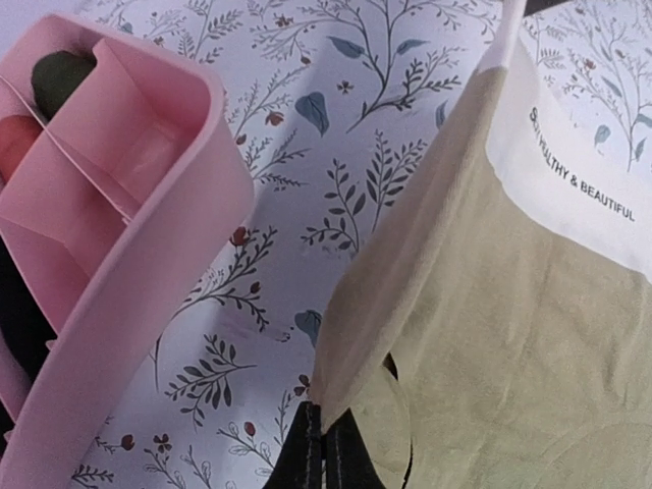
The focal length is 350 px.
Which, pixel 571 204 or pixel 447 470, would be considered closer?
pixel 447 470

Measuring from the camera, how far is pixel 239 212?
0.175 meters

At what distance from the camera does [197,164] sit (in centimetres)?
11.3

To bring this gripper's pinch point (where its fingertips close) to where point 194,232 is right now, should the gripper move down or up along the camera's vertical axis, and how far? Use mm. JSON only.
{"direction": "up", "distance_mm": 55}

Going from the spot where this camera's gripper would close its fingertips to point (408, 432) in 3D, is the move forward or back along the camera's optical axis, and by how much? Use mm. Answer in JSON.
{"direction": "forward", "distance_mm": 52}

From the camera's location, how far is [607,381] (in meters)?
0.140

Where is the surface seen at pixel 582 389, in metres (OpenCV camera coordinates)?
(0.142, 0.082, 0.142)

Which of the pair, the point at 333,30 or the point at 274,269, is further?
the point at 333,30

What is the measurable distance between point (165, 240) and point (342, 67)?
16.3cm

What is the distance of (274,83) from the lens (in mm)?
215

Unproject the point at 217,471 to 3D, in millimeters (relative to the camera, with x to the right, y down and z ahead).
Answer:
(-57, 125, 154)

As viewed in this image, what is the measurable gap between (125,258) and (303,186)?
0.108 m

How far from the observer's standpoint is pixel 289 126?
0.668ft

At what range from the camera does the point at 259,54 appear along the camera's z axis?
224 millimetres

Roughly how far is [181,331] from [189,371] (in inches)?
0.88

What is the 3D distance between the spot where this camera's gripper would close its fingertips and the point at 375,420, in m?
0.065

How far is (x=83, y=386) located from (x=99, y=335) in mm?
34

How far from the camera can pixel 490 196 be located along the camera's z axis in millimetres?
172

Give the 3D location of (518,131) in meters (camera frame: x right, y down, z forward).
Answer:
(0.116, -0.064, 0.178)

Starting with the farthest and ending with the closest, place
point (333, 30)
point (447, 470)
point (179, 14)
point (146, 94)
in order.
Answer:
1. point (179, 14)
2. point (333, 30)
3. point (146, 94)
4. point (447, 470)

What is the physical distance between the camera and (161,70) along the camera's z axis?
135 mm

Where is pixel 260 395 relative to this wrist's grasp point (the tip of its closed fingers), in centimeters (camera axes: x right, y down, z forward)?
(-3.2, 2.8, 7.0)

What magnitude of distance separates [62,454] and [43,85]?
0.239 m

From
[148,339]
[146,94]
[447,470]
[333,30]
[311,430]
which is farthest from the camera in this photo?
[333,30]

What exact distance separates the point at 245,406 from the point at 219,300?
5.9cm

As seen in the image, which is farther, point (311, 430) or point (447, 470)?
point (447, 470)

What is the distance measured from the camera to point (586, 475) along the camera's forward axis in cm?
12.8
